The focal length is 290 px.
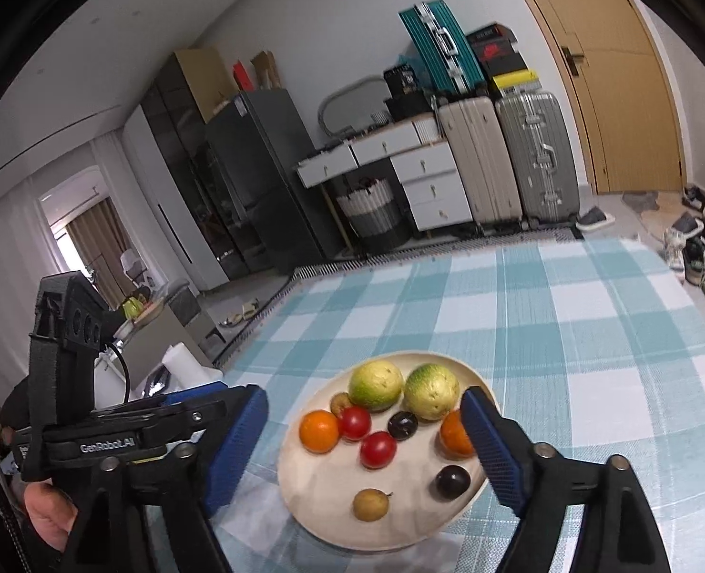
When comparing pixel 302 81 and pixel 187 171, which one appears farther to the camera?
pixel 187 171

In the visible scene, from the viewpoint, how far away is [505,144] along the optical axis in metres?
1.211

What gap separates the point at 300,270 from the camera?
2.192 meters

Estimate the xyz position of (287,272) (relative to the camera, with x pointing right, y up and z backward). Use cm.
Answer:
(-52.4, 11.5, -234.2)

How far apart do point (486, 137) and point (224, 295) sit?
2.568 metres

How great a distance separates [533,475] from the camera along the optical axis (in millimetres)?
55

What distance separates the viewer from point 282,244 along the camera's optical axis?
7.146ft

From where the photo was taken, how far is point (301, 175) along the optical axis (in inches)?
70.02

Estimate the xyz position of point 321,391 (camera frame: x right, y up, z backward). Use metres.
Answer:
(-0.033, -0.109, -0.294)

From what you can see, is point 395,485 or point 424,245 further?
point 424,245

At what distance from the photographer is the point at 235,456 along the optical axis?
0.247 feet

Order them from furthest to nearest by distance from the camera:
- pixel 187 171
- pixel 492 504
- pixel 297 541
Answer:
pixel 187 171
pixel 297 541
pixel 492 504

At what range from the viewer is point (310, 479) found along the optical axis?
0.220m

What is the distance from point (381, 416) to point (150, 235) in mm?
3521

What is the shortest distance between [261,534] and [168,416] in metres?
0.172

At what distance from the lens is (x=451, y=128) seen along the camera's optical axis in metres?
1.294

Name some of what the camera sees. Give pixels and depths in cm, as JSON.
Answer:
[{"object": "cream plate", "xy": [312, 491], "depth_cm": 20.8}]

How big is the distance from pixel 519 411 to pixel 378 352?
18.9 centimetres
